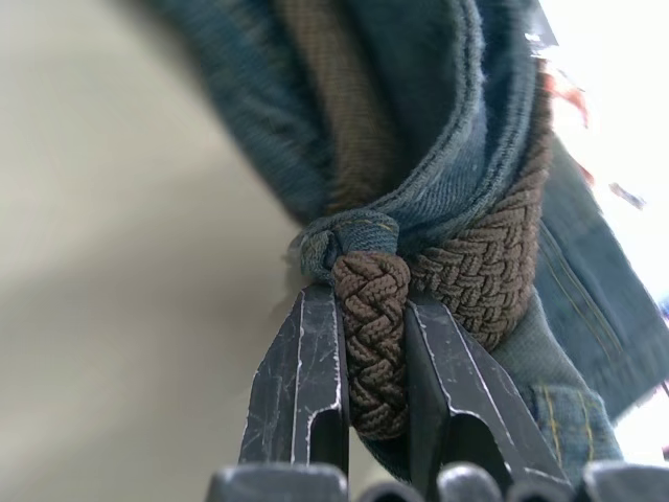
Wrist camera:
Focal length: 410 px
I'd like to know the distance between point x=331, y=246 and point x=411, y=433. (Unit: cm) ~4 centimeters
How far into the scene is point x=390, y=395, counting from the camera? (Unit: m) Looks like 0.07 meters.
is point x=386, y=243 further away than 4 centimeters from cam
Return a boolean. True
